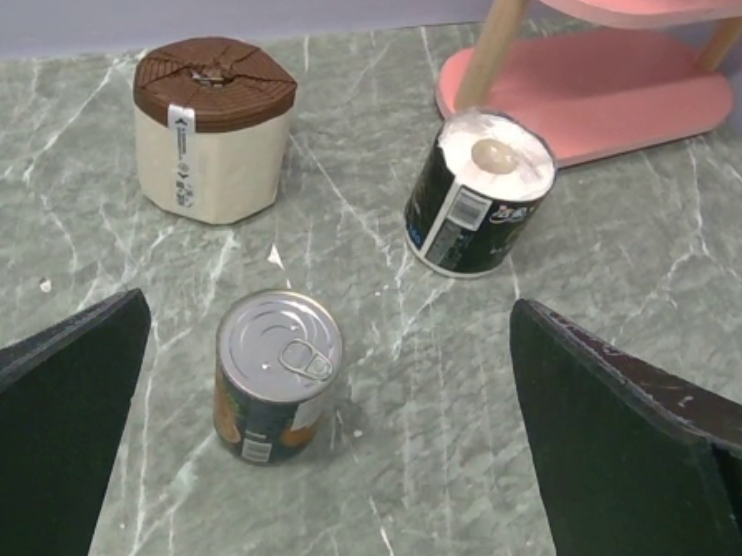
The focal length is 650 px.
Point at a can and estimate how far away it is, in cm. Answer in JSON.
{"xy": [278, 337], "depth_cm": 37.8}
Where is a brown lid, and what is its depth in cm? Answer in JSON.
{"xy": [226, 80], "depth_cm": 49.5}
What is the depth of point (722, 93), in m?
0.774
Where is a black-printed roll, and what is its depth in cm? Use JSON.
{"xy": [488, 176], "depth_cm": 49.8}
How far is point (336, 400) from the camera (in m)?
0.475
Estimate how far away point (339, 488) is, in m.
0.437
